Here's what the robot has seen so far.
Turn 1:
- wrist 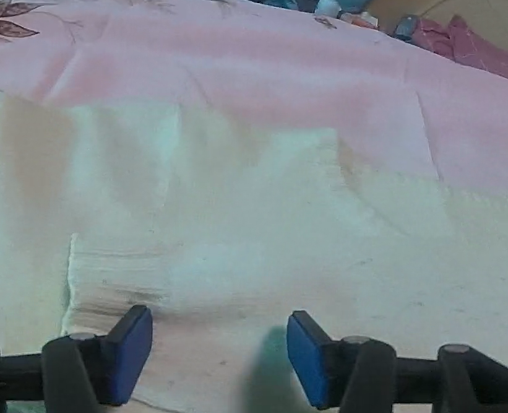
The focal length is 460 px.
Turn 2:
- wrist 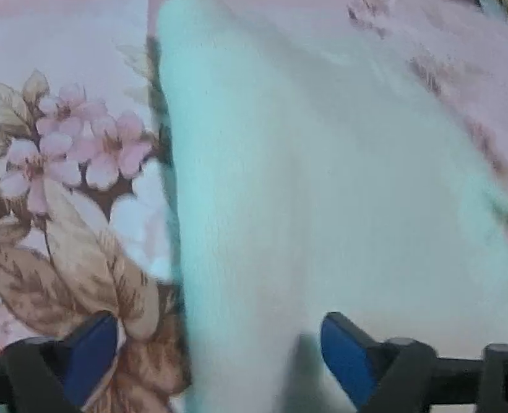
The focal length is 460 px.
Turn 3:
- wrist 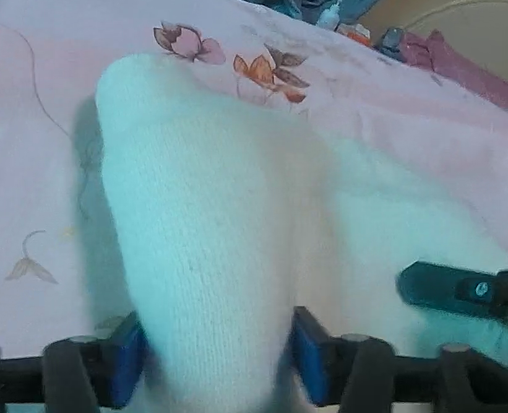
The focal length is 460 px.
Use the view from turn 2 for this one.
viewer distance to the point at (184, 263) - 17.5 centimeters.
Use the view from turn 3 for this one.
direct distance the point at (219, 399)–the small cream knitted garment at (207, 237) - 4.9 centimeters.
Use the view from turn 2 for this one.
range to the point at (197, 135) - 20.0 centimeters.
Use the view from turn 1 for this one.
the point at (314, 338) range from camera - 12.3 centimeters.
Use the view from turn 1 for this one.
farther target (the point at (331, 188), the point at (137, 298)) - The point at (331, 188).
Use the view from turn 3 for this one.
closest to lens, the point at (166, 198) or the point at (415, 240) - The point at (166, 198).
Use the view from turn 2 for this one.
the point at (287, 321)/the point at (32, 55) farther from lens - The point at (32, 55).
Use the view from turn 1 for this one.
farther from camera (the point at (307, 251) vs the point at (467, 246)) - The point at (467, 246).
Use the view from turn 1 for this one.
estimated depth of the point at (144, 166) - 20.6 centimeters.
